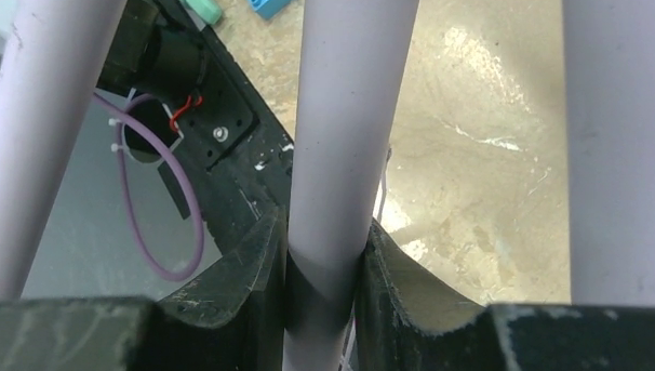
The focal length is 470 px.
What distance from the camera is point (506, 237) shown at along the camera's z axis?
1.004ft

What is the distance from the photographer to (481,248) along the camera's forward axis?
12.30 inches

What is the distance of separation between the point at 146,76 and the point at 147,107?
97mm

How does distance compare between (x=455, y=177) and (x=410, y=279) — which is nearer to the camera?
(x=410, y=279)

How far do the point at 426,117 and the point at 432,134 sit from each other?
0.014 m

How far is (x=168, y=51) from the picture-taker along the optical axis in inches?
15.56

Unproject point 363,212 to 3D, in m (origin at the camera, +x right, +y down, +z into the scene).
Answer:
(0.008, 0.006, 0.100)

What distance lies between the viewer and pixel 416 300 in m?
0.077

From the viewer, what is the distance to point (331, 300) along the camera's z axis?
10.9cm

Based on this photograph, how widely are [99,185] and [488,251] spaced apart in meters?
0.400

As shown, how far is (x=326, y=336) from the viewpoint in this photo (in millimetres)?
115

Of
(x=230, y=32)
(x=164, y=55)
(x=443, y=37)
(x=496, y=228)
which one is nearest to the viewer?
(x=496, y=228)

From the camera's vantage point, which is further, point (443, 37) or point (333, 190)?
point (443, 37)

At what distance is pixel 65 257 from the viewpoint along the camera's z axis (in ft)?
1.679

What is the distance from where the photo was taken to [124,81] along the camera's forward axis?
373 mm

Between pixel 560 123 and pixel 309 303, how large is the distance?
25.3 centimetres

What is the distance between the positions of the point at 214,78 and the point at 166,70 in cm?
4.6

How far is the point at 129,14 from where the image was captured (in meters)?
0.341

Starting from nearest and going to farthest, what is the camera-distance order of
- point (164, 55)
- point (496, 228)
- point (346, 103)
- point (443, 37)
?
point (346, 103) → point (496, 228) → point (443, 37) → point (164, 55)

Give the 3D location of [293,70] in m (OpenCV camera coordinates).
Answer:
(-0.030, -0.100, 0.404)

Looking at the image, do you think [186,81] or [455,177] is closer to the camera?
[455,177]

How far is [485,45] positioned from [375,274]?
279 mm

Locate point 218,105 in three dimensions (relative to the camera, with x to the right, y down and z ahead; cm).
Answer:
(-9.9, -7.3, 42.6)
